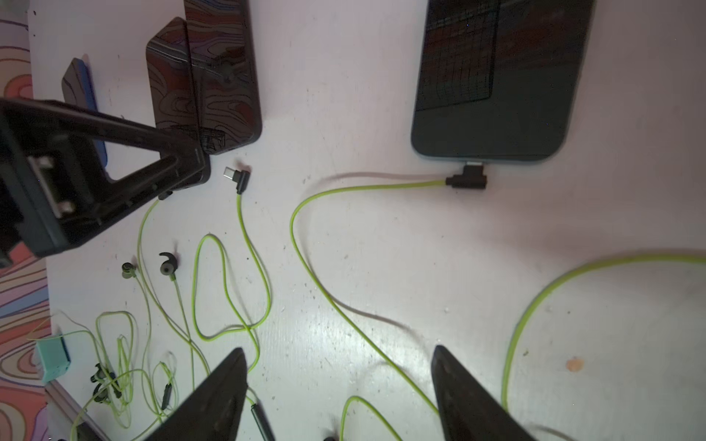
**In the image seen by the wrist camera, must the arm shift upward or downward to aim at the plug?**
Up, toward the plug.

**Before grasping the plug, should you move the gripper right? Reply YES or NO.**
YES

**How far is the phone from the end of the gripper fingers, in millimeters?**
I'd put it at 149 mm.

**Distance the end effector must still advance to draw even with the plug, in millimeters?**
71 mm along the approach axis.

